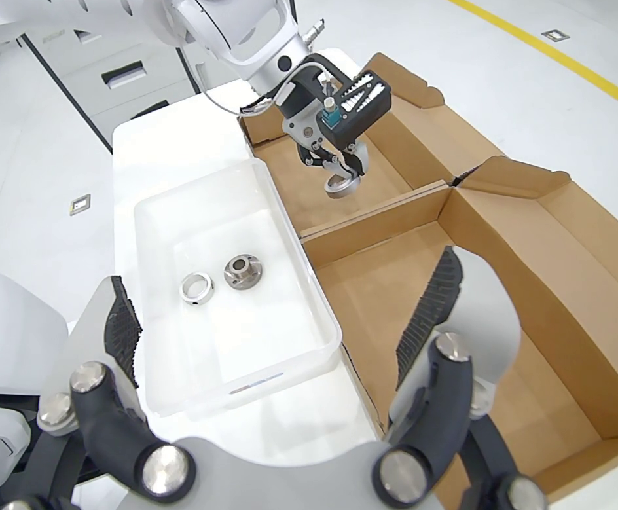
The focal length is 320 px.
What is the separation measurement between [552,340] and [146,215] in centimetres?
53.1

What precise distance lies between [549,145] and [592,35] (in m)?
1.126

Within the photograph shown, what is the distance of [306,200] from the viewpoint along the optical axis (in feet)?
1.704

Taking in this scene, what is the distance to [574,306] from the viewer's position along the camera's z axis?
318mm

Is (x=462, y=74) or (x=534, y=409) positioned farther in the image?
(x=462, y=74)

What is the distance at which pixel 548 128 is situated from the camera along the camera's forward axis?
1.487 meters

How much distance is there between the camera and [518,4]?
2.145 m

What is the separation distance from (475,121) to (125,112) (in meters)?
1.557

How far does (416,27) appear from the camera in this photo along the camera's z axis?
2.171 meters

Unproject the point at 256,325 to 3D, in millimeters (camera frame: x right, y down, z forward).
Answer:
(-73, 93, 414)

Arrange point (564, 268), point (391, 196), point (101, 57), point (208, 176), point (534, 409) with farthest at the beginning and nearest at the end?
point (101, 57) > point (391, 196) > point (208, 176) > point (564, 268) > point (534, 409)

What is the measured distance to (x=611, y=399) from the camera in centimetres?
28.3

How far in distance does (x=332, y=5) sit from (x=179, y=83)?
2.283m

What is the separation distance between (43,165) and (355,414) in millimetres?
2401

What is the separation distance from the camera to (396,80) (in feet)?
2.090

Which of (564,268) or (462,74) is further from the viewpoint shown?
(462,74)

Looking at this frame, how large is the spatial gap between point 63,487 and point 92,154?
88.28 inches

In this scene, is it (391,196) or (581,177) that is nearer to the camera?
(391,196)

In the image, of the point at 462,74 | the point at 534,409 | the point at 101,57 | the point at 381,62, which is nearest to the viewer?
the point at 534,409

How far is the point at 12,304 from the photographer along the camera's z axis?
39.8cm

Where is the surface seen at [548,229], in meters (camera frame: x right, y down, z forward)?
(0.335, -0.036, 0.447)

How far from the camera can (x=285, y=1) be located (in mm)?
319

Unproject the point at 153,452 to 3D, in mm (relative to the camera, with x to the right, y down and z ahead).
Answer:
(-31, 39, 59)
